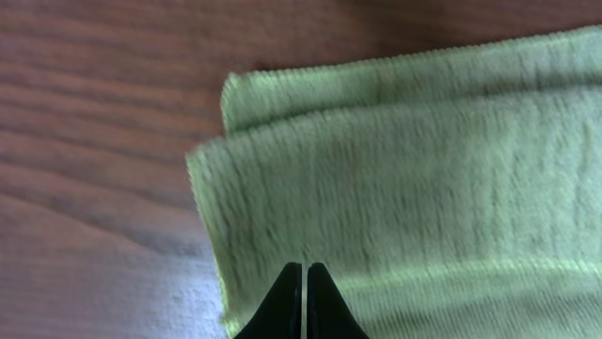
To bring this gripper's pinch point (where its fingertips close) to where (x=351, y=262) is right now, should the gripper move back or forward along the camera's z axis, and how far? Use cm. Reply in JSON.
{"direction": "forward", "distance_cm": 3.0}

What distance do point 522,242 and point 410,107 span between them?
2.85 inches

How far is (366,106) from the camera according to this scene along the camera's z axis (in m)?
0.12

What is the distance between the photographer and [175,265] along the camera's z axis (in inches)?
4.96

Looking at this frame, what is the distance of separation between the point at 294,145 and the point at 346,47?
47 millimetres

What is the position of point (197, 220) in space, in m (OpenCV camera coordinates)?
(-0.044, 0.021, 0.126)

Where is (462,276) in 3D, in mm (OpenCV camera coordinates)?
(66, 44, 126)

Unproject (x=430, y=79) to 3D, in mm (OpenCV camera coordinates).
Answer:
(53, -38, 126)

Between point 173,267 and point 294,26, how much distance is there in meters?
0.11

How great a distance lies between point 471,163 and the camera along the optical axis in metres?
0.12

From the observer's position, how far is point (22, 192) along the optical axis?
0.13 m

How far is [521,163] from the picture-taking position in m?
0.12

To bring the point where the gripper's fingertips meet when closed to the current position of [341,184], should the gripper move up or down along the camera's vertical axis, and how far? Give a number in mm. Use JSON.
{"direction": "up", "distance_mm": 28}

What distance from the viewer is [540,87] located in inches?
4.95

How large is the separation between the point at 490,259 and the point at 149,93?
15.7 cm

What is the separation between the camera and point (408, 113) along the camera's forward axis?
12.3 centimetres

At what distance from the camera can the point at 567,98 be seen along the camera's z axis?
122mm

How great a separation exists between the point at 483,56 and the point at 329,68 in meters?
0.06

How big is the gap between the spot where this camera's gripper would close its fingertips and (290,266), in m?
0.009

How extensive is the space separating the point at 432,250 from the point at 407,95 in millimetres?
64

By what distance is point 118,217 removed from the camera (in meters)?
0.13

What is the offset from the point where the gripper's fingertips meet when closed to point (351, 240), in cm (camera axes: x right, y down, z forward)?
(2.0, -0.5, 2.9)
